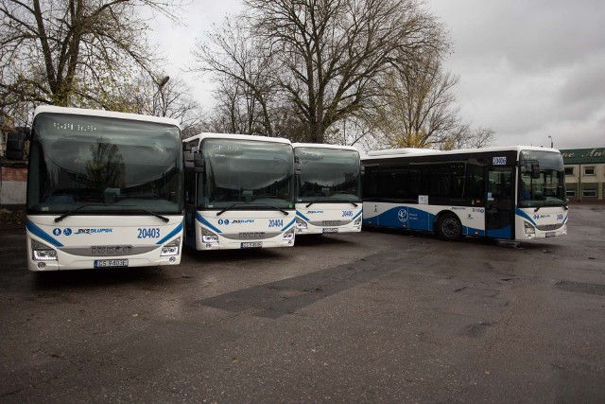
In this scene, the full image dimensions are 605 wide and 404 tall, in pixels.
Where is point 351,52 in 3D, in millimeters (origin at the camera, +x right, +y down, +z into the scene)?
(2725, -8360, 24812)

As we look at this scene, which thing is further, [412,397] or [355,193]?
[355,193]

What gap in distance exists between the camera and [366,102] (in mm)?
24922

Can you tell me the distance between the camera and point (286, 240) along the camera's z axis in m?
10.5

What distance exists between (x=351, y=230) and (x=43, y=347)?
967 centimetres

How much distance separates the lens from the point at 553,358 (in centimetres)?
450

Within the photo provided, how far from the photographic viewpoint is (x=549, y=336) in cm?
520

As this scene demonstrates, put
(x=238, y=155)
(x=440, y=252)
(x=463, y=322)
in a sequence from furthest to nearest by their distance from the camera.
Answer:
(x=440, y=252), (x=238, y=155), (x=463, y=322)

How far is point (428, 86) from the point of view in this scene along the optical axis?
1075 inches

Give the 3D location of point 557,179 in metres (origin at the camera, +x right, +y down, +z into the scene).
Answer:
(7.81, -0.70, 13.59)

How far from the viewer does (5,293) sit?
6918 millimetres

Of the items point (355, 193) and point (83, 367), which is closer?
point (83, 367)

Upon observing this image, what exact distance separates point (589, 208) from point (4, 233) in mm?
49156

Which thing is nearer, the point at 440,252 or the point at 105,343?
the point at 105,343

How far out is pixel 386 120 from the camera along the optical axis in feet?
80.7

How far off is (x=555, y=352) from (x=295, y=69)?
2277 cm

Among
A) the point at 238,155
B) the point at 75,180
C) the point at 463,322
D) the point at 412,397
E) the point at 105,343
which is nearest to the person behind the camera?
the point at 412,397

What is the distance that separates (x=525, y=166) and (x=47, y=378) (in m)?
12.9

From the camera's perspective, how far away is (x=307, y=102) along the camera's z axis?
26594 millimetres

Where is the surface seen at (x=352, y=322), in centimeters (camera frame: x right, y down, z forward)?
(64, 154, 568)

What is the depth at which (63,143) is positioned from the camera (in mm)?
6996

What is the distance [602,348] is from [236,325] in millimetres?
4122

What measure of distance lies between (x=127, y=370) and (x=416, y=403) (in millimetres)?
2596
